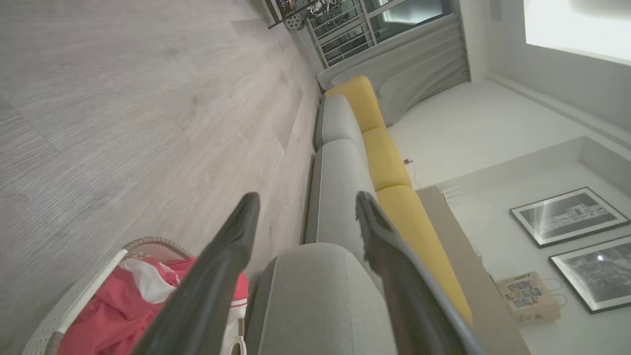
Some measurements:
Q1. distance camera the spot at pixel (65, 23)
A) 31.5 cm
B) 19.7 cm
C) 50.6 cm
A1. C

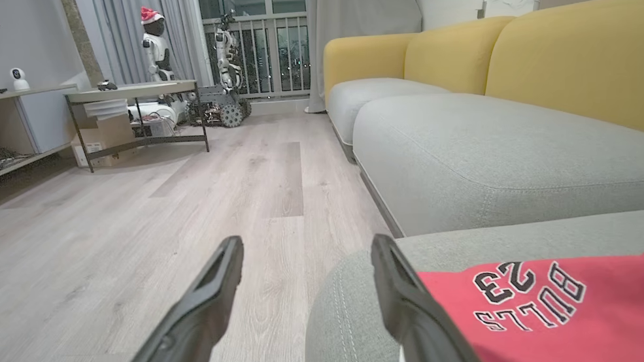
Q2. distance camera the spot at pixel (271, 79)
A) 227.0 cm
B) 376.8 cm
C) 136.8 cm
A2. B

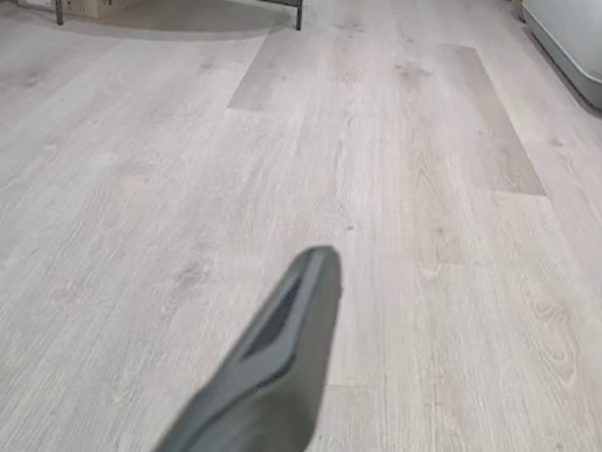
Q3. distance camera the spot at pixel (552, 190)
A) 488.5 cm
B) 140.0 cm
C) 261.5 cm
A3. B

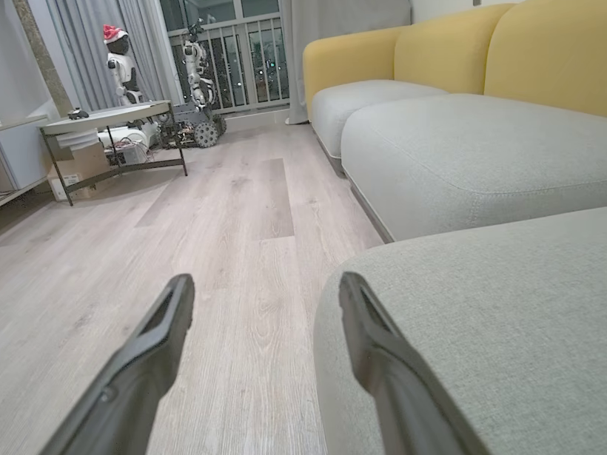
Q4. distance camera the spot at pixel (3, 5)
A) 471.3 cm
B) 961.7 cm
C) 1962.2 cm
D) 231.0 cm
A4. D

